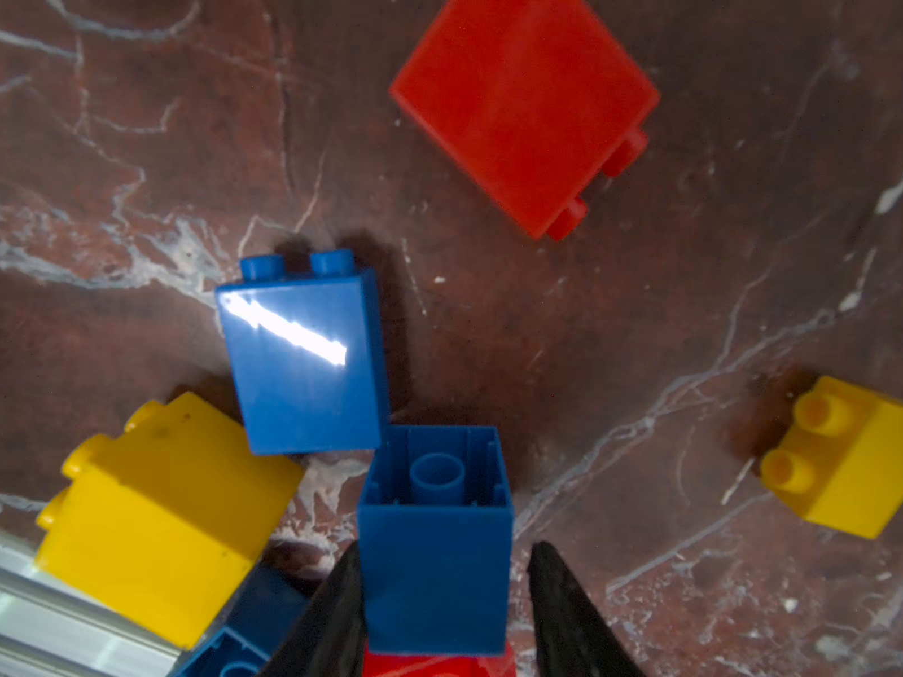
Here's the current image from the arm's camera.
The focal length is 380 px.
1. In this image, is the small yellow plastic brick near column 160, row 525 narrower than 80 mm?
yes
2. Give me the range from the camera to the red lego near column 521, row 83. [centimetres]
6.8 cm
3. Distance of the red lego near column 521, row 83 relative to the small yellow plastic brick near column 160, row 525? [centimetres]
10.9 cm
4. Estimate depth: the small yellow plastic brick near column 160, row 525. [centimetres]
8.0 cm
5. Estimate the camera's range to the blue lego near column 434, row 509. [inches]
3.1 in
